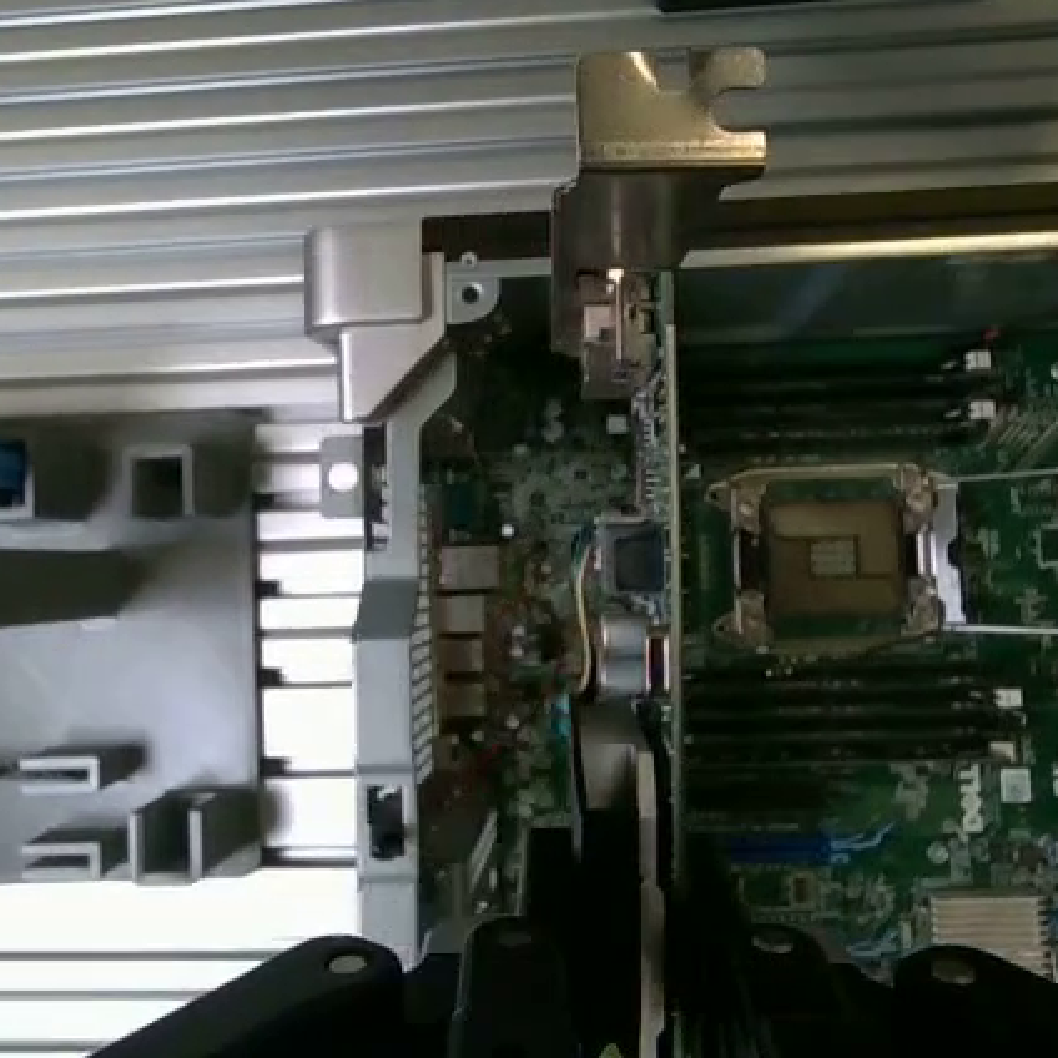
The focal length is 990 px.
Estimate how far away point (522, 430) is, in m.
0.424
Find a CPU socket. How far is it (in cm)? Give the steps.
Position in the image: (827, 537)
Edge pixels: (729, 562), (921, 554)
Size in pixels = √((921 − 729)² + (562 − 554)²) = 192 px
Actual size ≈ 7.9 cm
Depth = focal length × actual size ÷ size in pixels = 990 × 7.9 ÷ 192 = 40.7 cm
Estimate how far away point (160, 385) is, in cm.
46.1
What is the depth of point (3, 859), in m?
0.438
